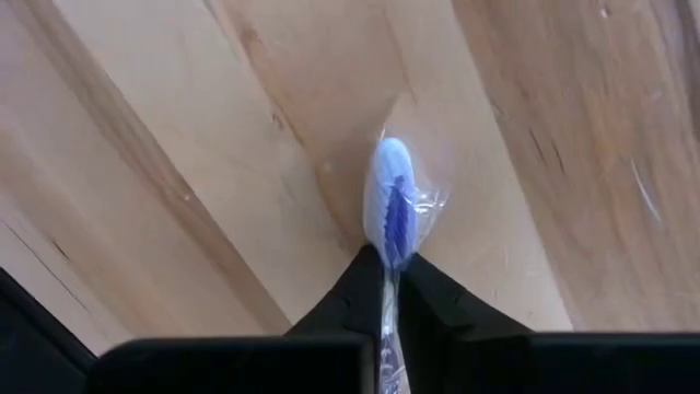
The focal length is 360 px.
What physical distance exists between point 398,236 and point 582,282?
50mm

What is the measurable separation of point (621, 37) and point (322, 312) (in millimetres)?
79

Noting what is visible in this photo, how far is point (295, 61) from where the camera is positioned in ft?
0.261

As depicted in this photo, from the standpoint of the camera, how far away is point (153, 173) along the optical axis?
92 millimetres

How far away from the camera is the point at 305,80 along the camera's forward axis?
8.1 cm

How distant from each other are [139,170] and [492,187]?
0.294 ft

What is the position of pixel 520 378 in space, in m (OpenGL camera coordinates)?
(0.017, -0.019, -0.038)

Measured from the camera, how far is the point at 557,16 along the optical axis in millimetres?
69

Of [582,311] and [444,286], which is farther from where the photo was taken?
[582,311]

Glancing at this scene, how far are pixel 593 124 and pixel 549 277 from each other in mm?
41

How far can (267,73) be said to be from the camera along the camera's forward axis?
0.265ft

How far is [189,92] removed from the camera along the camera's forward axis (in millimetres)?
83

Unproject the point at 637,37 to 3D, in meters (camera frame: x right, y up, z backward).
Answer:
(0.055, 0.031, -0.069)

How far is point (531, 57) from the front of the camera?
7.2cm

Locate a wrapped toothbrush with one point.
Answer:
(393, 208)

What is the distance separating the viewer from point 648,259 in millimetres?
89

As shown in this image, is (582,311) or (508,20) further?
(582,311)
